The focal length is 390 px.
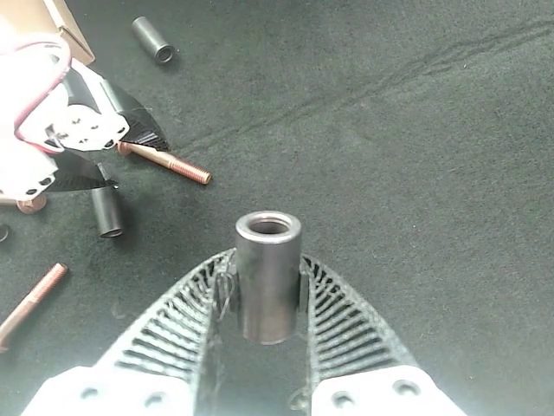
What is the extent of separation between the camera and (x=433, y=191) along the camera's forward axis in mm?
261

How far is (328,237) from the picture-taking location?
26.5cm

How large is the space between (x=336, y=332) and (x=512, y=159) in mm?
226

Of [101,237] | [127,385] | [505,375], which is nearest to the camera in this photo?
[127,385]

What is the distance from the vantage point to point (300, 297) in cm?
12.5

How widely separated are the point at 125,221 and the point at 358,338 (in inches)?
9.28

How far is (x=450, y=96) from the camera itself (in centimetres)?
27.4

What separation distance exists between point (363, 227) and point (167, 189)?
14.3 centimetres

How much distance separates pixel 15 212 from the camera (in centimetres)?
30.5

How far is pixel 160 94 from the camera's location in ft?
1.013

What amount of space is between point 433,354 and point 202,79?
0.251m

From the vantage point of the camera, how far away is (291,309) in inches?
4.88

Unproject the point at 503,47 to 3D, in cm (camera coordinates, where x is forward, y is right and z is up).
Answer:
(27.6, 16.2, 11.0)

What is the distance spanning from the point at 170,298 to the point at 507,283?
222 mm

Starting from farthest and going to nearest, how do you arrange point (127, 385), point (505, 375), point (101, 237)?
point (101, 237) → point (505, 375) → point (127, 385)

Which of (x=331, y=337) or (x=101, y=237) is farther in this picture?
(x=101, y=237)

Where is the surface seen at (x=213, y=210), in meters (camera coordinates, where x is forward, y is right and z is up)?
(0.281, -0.043, -0.004)

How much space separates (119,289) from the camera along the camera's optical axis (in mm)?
278

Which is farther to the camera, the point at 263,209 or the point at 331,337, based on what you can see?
the point at 263,209

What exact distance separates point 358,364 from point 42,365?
27.2 cm

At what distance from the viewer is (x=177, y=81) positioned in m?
0.309

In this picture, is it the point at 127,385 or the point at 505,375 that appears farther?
the point at 505,375

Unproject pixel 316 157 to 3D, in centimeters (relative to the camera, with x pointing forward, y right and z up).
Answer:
(27.9, 3.1, 3.4)
